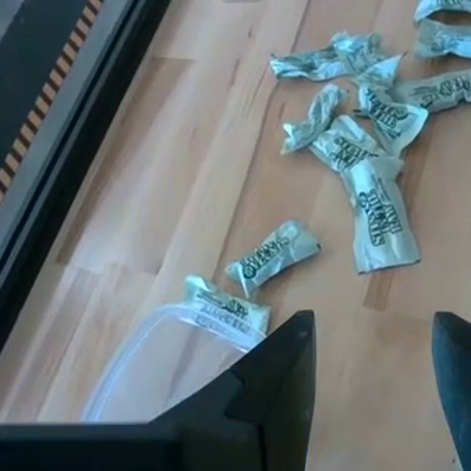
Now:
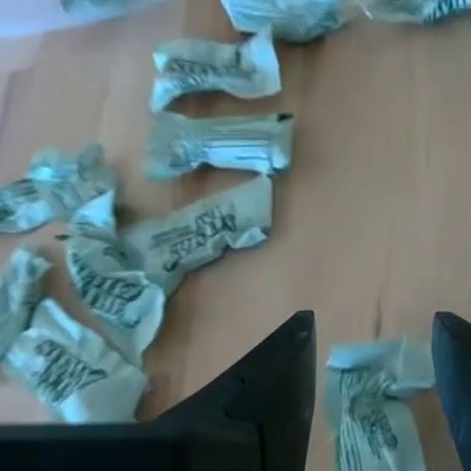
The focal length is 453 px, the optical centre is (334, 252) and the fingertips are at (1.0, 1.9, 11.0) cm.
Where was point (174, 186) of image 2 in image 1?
[426, 65]
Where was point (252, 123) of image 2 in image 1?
out of view
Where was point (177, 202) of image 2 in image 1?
[426, 74]
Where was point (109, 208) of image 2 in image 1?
[395, 65]
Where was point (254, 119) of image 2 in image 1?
out of view
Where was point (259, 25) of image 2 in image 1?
out of view
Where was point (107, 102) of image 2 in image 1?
[382, 10]
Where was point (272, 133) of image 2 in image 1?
out of view
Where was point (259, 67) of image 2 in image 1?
out of view
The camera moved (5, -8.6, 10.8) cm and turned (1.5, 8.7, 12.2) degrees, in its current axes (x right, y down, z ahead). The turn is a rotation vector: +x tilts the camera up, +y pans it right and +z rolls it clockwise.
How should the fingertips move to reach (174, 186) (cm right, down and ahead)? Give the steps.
Match in image 1: (426, 65)
Lens distortion: small
Without the rotation = (426, 65) rotated by (-1.5, -8.7, -12.2) degrees = (317, 73)
Parallax in x = 317 − 174 = 143 px
Pixels from centre = 317 − 334 = -17 px
Depth = (focal length × move right − pixels from centre × move ahead) / parallax = (453 × 5 − (-17) × 10.8) / 143 = (2265 − (-183.6)) / 143 = 2448.6 / 143 = 17.1 cm
Right of the camera = (x − centre x) × depth / focal length = (174 − 334) × 17.1 / 453 = -6.0 cm
Down from the camera = (y − centre y) × depth / focal length = (186 − 252) × 17.1 / 453 = -2.5 cm
From the fingertips = (right, down, depth) − fingertips = (-6.0, -2.5, 17.1) − (1.0, 1.9, 11.0) = (-7.0, -4.4, 6.1) cm
If I closed now, would that point be between the fingertips? no
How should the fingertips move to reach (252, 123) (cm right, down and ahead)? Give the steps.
Match in image 1: out of view, so can't triangulate
Depth ≈ 16.0 cm
Right of the camera = (x − centre x) × depth / focal length = (252 − 334) × 16.0 / 453 = -2.9 cm
Down from the camera = (y − centre y) × depth / focal length = (123 − 252) × 16.0 / 453 = -4.6 cm
From the fingertips = (right, down, depth) − fingertips = (-2.9, -4.6, 16.0) − (1.0, 1.9, 11.0) = (-3.9, -6.5, 5.0) cm
If I closed now, would that point be between the fingertips? no
